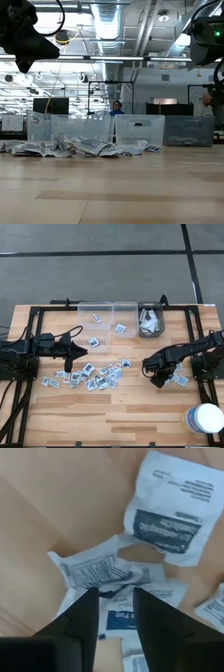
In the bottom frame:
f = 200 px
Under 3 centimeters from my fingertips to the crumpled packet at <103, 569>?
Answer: Yes.
